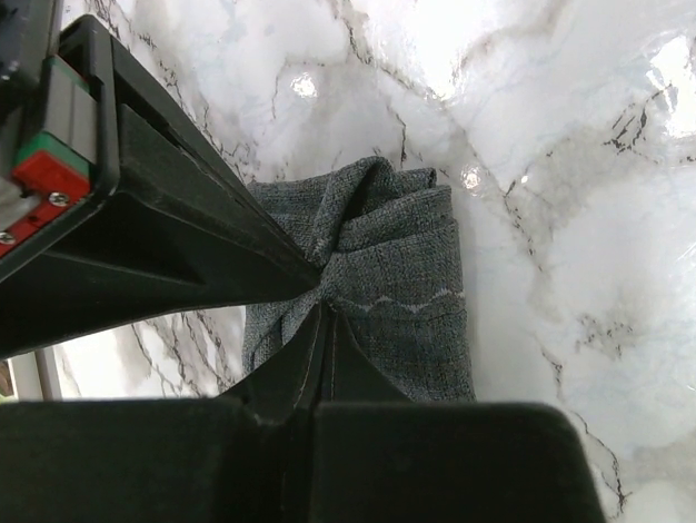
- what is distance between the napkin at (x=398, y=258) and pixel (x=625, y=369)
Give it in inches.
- 3.0 in
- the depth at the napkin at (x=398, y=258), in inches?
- 5.8 in
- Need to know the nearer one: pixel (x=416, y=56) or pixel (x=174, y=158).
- Pixel (x=174, y=158)
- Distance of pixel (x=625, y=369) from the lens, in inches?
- 5.1 in
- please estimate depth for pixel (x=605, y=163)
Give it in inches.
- 5.1 in
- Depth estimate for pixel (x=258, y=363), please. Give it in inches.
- 6.8 in
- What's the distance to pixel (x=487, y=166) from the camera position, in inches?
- 5.6 in
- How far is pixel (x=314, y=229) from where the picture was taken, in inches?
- 5.6 in
